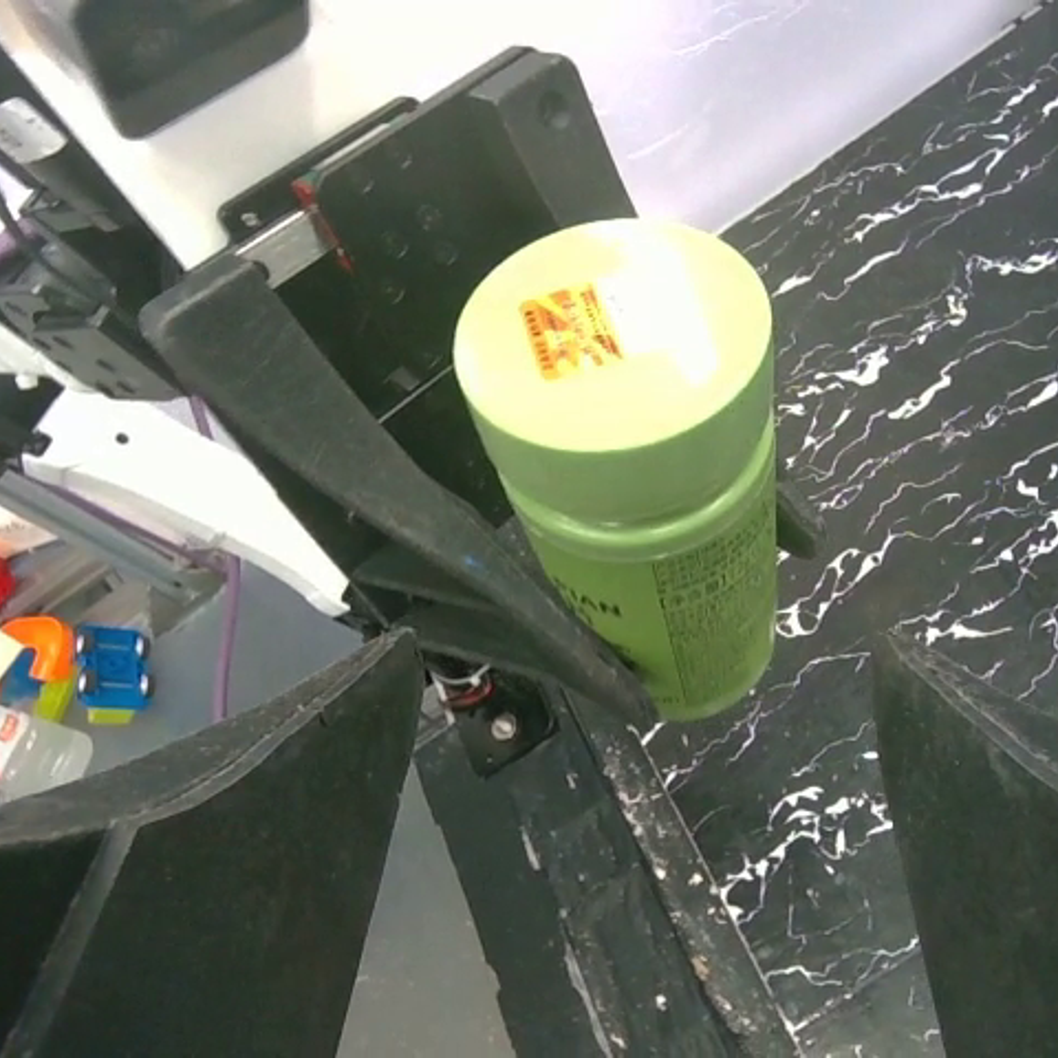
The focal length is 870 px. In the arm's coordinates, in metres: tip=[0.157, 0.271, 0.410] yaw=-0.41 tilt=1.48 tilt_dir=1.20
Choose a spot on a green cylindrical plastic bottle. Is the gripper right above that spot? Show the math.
Green cylindrical plastic bottle: at (613, 351)
Spot straight below the gripper: (935, 972)
Error right in the image ≈ 0.012 m, ignoring height (the point only appears left of the landing spot because of the viewpoint)
Error up in the image ≈ 0.027 m
Image right, in the arm's axes = (cos(yaw), sin(yaw)) = (cos(-0.41), sin(-0.41)) = (0.917, -0.399)
Image up, in the arm's axes = (-sin(yaw), cos(yaw)) = (0.399, 0.917)
Move = error right × image right + error up × image up = 0.012 × (0.917, -0.399) + 0.027 × (0.399, 0.917) = (0.022, 0.020) m
Goal = tip + move = (0.157, 0.271) + (0.022, 0.020) = (0.179, 0.291) m
Distance to move = √(0.022² + 0.020²) = 0.030 m
Lined up (within 0.02 m)? 0.030 ≥ 0.02, so no
